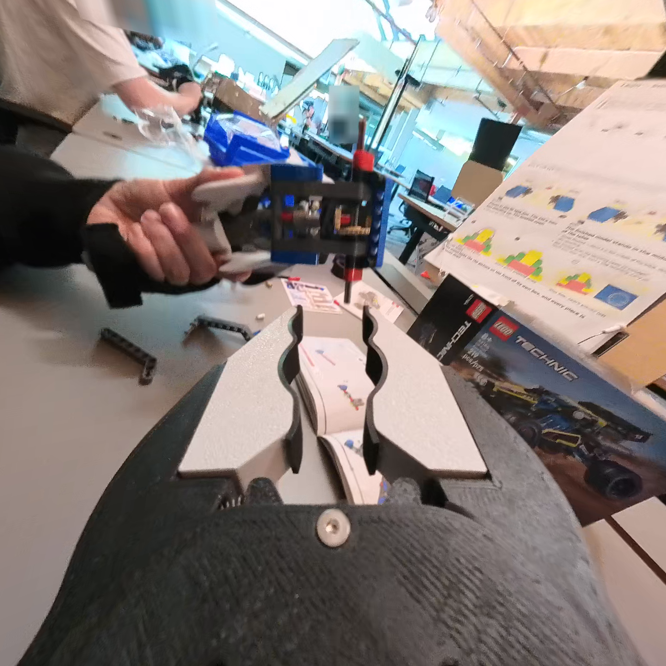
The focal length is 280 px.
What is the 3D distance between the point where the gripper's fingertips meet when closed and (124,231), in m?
0.179

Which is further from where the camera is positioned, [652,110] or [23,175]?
[652,110]

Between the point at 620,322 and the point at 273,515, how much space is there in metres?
0.443

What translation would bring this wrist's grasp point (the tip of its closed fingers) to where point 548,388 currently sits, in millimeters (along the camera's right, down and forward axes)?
(209, 68, 118)

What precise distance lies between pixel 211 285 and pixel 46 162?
166 millimetres

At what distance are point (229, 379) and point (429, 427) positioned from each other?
6.0 centimetres

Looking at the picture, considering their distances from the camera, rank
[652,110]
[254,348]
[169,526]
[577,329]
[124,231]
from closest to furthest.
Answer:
[169,526]
[254,348]
[124,231]
[577,329]
[652,110]

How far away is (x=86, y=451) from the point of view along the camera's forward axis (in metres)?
0.173

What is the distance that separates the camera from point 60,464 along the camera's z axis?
163 mm

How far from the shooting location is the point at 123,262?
7.65 inches

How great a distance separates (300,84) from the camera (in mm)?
1184

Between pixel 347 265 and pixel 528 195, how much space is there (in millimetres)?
453

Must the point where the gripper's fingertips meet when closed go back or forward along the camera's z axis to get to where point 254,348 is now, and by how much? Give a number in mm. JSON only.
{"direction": "back", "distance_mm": 52}

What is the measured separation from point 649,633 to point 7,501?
47.3 centimetres

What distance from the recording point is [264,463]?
67 millimetres

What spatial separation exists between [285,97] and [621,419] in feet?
4.992

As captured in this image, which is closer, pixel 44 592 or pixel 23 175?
pixel 44 592

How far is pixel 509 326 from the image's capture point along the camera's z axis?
11.24 inches

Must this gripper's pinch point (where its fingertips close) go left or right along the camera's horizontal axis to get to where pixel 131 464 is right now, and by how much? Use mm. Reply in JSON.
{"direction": "left", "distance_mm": 46}

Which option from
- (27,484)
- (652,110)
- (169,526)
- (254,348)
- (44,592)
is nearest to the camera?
(169,526)

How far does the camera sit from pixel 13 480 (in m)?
0.151

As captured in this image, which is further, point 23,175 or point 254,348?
point 23,175

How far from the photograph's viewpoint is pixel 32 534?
139 mm

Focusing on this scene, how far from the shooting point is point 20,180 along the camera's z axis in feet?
0.707

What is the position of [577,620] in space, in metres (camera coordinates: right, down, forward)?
(0.035, 0.041, 0.040)

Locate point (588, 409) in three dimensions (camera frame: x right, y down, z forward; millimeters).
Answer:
(231, 69, 253)

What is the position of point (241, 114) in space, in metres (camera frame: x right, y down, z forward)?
(-0.377, -0.898, 1.151)
